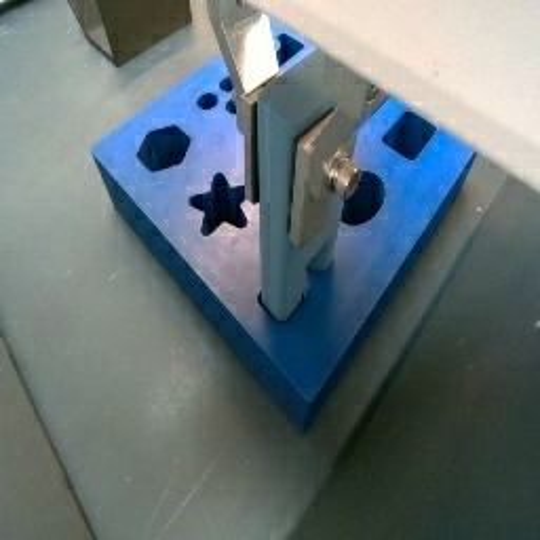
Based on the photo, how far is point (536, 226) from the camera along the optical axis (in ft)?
0.916

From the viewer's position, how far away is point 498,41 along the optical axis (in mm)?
62

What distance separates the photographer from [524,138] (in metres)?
0.061

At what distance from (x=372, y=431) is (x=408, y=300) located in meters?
0.084

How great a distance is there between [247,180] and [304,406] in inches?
3.70

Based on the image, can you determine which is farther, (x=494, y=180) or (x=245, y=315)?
(x=494, y=180)

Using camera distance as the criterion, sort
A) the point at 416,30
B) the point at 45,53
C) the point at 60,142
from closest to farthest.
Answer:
the point at 416,30 < the point at 60,142 < the point at 45,53

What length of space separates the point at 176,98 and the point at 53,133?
163 mm

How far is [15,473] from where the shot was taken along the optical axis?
0.199m

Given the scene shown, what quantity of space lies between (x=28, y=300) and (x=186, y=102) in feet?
0.583

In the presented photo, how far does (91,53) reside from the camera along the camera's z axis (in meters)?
0.426

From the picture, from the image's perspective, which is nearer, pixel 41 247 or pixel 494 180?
pixel 41 247

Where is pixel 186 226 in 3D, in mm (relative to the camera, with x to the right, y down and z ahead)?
(-52, -23, 224)

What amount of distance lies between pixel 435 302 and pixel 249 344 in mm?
148

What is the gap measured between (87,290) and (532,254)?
36.2 centimetres

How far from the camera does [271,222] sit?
0.488 feet

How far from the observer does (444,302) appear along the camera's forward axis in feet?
0.809

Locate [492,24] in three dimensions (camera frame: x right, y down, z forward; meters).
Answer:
(0.043, -0.035, 0.062)

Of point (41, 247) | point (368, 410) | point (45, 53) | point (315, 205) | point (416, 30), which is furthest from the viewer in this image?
point (45, 53)

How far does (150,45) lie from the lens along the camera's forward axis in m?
0.429

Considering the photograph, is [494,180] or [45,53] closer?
[494,180]

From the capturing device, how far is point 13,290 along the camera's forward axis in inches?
10.46

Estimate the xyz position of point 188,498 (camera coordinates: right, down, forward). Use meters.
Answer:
(-0.045, 0.102, 0.196)
